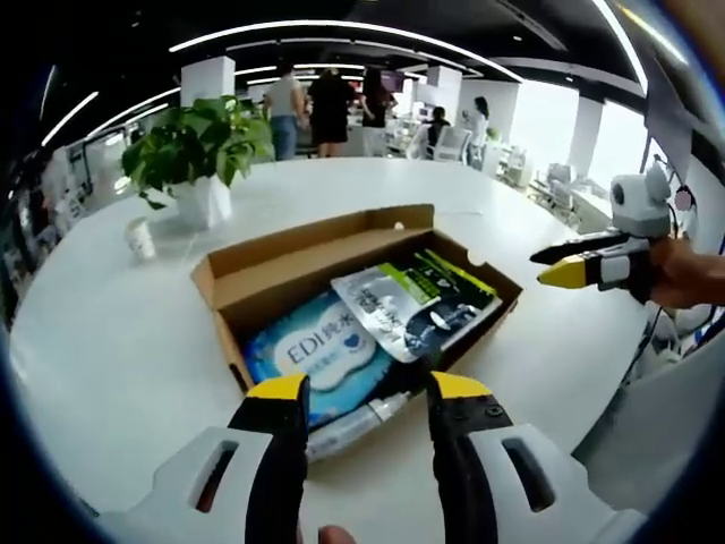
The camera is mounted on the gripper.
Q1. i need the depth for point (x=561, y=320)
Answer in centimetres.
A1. Roughly 32.0 cm.

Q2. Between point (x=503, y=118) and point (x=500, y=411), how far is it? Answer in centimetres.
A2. Roughly 637.3 cm in a straight line.

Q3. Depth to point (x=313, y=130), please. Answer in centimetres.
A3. Depth: 240.5 cm.

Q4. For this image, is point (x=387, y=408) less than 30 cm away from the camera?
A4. Yes

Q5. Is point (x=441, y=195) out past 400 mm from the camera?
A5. Yes

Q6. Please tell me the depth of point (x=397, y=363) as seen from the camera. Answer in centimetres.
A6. Somewhere near 20.5 cm.

